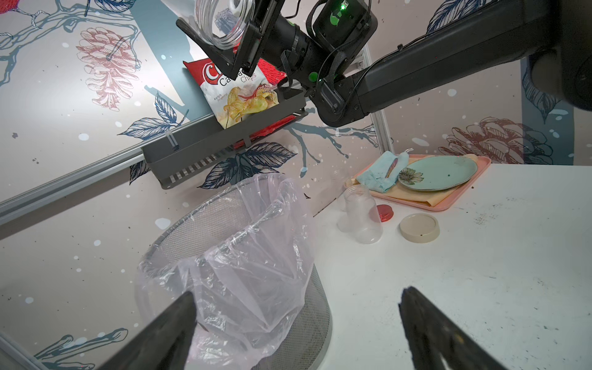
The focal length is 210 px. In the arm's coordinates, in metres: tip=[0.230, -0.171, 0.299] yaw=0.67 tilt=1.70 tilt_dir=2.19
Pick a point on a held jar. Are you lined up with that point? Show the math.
Held jar: pixel (221, 23)
Where the gripper would land, going straight down: below the picture
Error right in the picture ≈ -0.019 m
Error up in the picture ≈ 0.234 m
Picture right, in the arm's axes = (cos(yaw), sin(yaw)) = (cos(0.67), sin(0.67)) = (0.784, 0.621)
Picture up, in the arm's axes = (-sin(yaw), cos(yaw)) = (-0.621, 0.784)
Move = error right × picture right + error up × picture up = -0.019 × (0.784, 0.621) + 0.234 × (-0.621, 0.784) = (-0.160, 0.172) m
Goal = tip + move = (0.230, -0.171) + (-0.160, 0.172) = (0.070, 0.001) m
Distance to move = √((-0.160)² + 0.172²) = 0.235 m
Lined up (within 0.02 m)? 0.235 ≥ 0.02, so no
